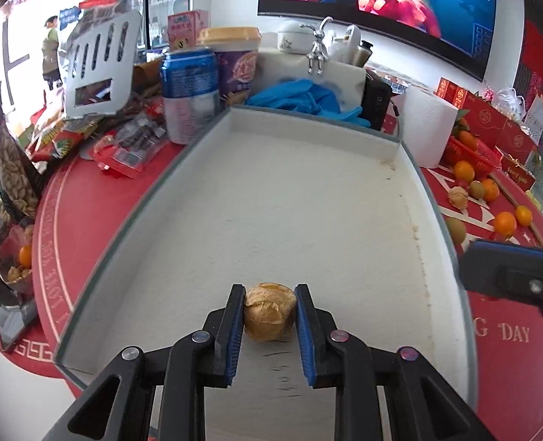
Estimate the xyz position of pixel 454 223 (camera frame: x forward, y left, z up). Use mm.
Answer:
(168, -168, 0)

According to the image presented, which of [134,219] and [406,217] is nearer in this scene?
[134,219]

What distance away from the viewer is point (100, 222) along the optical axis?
0.17 meters

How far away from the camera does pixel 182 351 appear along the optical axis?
6.5cm

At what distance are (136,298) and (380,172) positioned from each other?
26.0 centimetres

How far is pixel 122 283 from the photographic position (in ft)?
0.40

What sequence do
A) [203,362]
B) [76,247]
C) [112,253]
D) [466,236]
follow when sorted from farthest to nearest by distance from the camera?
1. [466,236]
2. [76,247]
3. [112,253]
4. [203,362]

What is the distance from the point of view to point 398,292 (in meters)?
0.14

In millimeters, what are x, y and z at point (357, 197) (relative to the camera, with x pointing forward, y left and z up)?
(205, -79, 21)

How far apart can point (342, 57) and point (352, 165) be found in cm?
16.4

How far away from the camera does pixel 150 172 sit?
21.8 cm

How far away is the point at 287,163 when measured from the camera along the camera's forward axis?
0.767 ft

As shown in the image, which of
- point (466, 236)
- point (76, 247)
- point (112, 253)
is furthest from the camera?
point (466, 236)

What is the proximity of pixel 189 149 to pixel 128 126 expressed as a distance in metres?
0.12

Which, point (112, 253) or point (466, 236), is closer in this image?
point (112, 253)

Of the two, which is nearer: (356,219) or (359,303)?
(359,303)

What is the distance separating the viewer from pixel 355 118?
0.28m

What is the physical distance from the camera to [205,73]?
198 millimetres

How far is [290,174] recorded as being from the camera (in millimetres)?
219

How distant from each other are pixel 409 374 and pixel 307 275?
0.10 meters

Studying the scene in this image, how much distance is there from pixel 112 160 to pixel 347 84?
0.999ft

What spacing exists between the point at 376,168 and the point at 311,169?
0.08 m

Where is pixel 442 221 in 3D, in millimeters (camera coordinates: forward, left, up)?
(146, -131, 1)
